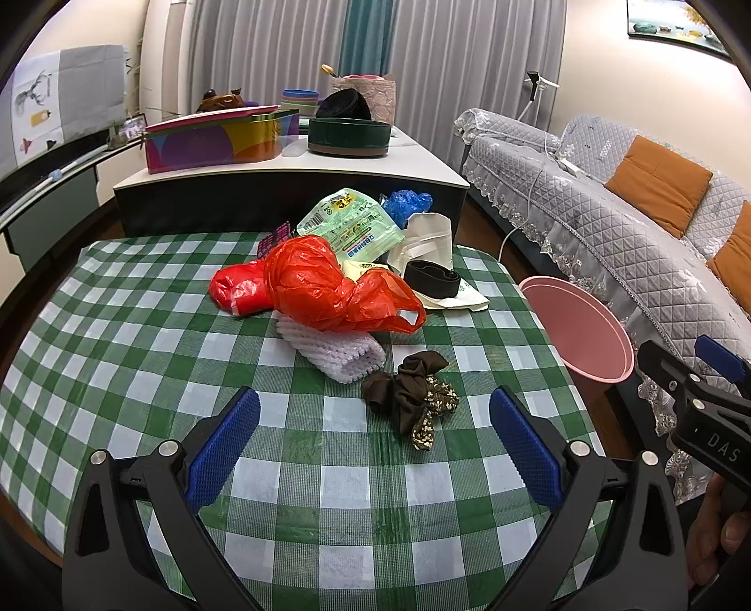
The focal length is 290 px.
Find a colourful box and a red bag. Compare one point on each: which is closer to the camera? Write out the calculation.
Colourful box: at (238, 134), depth: about 33.1 cm
Red bag: at (306, 285), depth: about 19.3 cm
Depths: 19.3 < 33.1
Answer: red bag
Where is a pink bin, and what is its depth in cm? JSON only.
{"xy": [593, 344], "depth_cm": 44.7}
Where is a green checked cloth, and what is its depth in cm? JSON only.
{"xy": [329, 514], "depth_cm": 14.7}
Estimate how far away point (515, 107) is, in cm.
170.1
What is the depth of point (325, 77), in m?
1.550
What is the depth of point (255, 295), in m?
0.268
